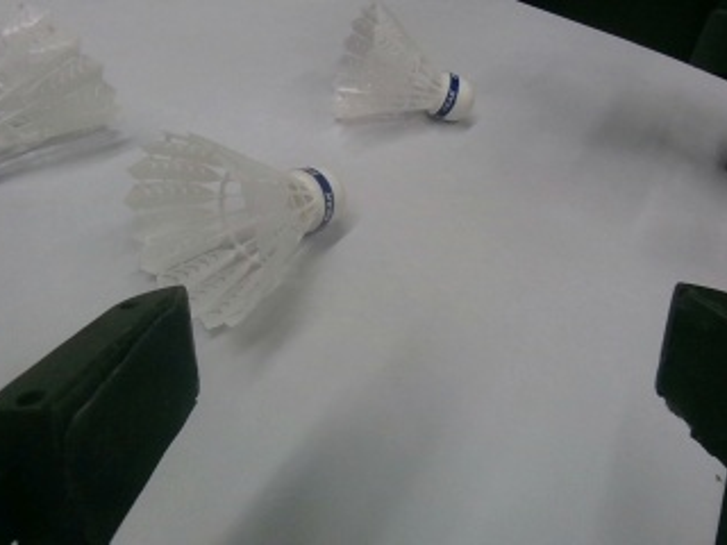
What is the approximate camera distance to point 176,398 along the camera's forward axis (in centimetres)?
8.4

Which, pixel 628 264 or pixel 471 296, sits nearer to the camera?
pixel 471 296

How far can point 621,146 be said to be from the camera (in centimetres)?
31.6

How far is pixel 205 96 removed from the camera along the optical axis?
27.8 centimetres

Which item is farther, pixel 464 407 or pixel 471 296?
pixel 471 296

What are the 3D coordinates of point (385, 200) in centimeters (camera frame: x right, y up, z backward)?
(1.1, 3.5, -23.9)

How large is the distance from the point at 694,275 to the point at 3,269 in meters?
0.30

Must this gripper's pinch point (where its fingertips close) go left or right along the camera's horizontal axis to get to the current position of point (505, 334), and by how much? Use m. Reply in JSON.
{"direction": "right", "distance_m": 0.043}

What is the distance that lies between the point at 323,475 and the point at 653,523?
0.10m

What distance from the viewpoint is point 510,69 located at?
371mm

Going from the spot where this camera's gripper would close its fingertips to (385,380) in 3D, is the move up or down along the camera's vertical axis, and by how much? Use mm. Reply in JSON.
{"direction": "down", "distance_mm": 30}

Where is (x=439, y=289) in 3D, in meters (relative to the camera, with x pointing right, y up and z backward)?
(0.032, -0.007, -0.204)

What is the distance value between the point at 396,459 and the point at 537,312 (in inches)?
3.57

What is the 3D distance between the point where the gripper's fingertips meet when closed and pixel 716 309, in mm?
57

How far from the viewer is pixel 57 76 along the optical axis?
20.3cm

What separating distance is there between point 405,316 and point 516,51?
30.4 centimetres

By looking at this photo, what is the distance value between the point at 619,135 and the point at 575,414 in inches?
9.13

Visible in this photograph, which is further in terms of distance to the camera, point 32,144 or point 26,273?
point 32,144

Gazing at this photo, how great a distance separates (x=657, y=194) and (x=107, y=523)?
0.31 meters

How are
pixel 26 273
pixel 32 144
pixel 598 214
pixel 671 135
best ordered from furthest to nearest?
pixel 671 135
pixel 598 214
pixel 32 144
pixel 26 273

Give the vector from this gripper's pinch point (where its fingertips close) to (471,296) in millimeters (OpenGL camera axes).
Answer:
(32, -2, -91)

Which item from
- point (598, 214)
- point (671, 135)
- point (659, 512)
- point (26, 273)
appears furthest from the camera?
point (671, 135)

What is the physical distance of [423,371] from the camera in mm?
175

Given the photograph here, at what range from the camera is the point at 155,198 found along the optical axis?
0.574ft

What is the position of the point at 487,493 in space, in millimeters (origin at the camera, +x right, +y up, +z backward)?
(38, -68, -149)

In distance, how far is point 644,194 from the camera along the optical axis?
0.28m

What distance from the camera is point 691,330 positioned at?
0.260 feet
